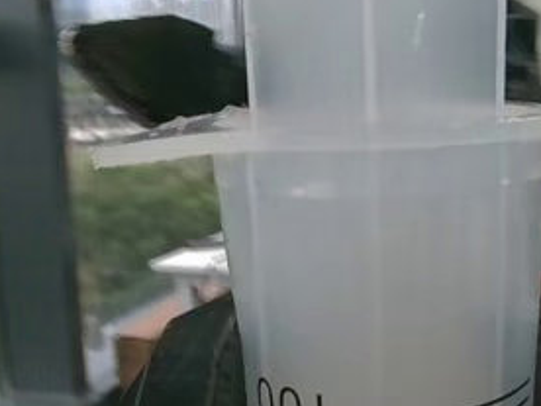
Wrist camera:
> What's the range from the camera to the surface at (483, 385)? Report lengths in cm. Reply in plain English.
The photo places the surface at (483, 385) at a depth of 7.4 cm.
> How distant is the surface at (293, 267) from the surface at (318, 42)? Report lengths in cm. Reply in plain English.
The straight-line distance between the surface at (318, 42) and the surface at (293, 267) is 2.2 cm.
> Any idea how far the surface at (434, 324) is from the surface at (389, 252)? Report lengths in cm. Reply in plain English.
distance from the surface at (434, 324) to the surface at (389, 252) is roughly 0.8 cm
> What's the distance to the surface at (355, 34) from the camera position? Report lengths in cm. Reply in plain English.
The range from the camera to the surface at (355, 34) is 7.5 cm.
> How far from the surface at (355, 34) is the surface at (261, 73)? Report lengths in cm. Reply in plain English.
The surface at (261, 73) and the surface at (355, 34) sit about 1.1 cm from each other.
